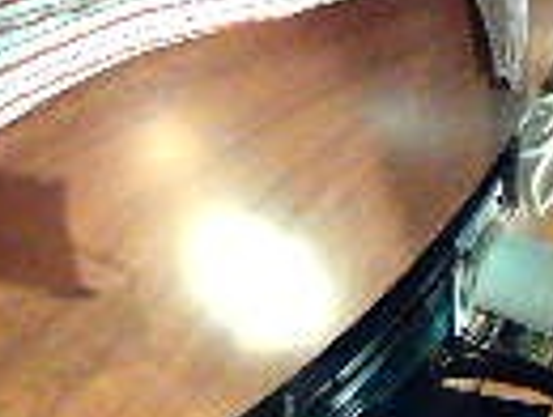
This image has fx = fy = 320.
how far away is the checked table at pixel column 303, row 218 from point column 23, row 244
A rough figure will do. No checked table in view, so I can't say.
